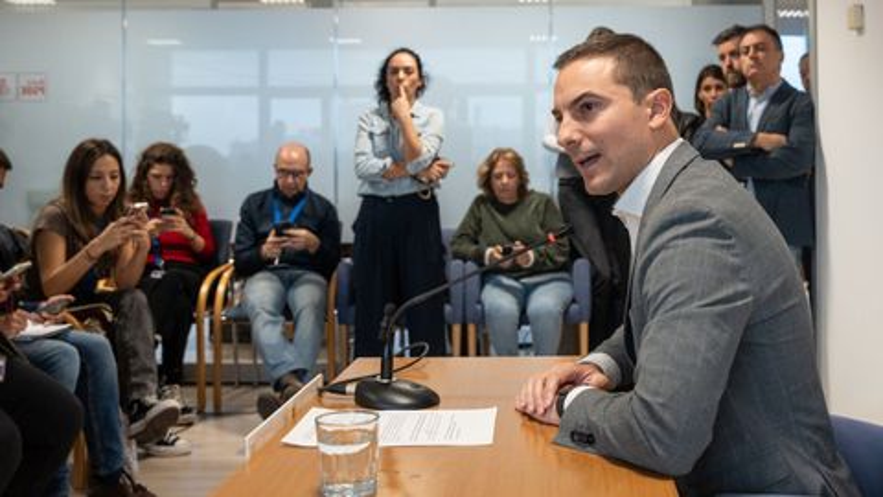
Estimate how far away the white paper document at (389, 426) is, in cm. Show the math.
Endpoints: (291, 428), (495, 426)
Actual size: about 33.8 cm
Size in the image = sqrt((495 - 291)^2 + (428 - 426)^2) = 204 px
Focal length: about 930 px
Distance = focal length * actual size / size in the image = 930 * 33.8 / 204 = 154.1 cm
